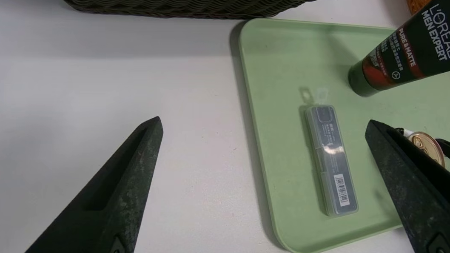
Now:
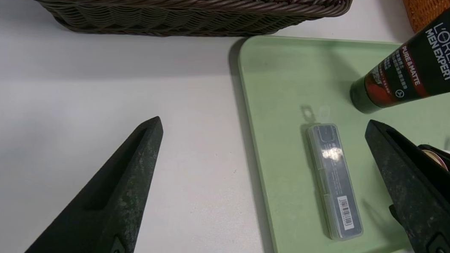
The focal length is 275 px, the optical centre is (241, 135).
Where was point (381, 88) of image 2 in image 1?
[378, 70]
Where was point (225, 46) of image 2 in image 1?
[226, 29]
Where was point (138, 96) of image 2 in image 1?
[141, 74]
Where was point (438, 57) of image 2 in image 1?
[433, 38]
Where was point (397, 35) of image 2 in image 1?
[396, 21]
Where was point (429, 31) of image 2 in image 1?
[425, 12]
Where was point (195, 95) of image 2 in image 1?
[197, 75]
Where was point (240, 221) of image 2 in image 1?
[240, 196]
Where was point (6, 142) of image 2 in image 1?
[16, 115]
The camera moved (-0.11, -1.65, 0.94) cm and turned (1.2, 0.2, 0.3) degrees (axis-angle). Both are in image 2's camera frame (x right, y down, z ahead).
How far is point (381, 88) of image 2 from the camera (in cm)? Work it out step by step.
In image 1: (378, 70)
Lens distortion: small
Corrected for the turn = (378, 70) rotated by (-1.2, -0.2, -0.3) degrees = (376, 75)
Parallax in y = 75 − 88 = -13 px
Pixels from centre = 75 − 135 = -60 px
Depth = (focal length × move down − pixels from centre × move ahead) / parallax = (275 × (-1.65) − (-60) × 0.94) / (-13) = (-453.75 − (-56.4)) / (-13) = -397.35 / (-13) = 30.6 cm
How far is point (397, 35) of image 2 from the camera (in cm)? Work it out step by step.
In image 1: (396, 21)
Lens distortion: small
Corrected for the turn = (396, 21) rotated by (-1.2, -0.2, -0.3) degrees = (393, 27)
Parallax in y = 27 − 35 = -8 px, too small to triangulate
Depth by eye ≈ 42.7 cm
